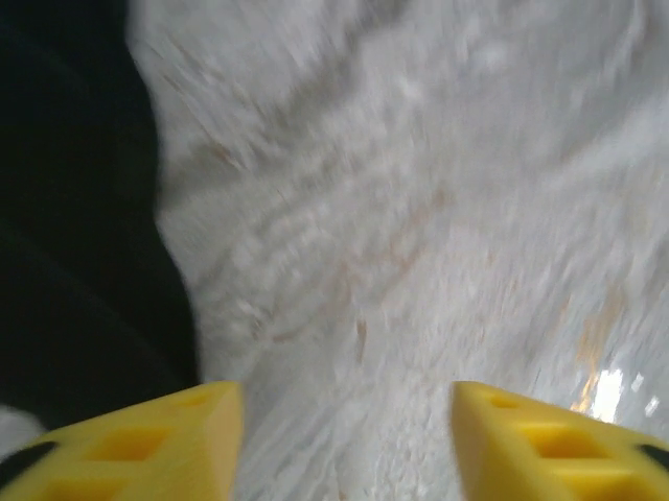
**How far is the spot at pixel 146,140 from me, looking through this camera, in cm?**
30.7

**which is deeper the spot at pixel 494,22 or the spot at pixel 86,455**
spot at pixel 494,22

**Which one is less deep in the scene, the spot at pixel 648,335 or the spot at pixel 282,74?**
spot at pixel 648,335

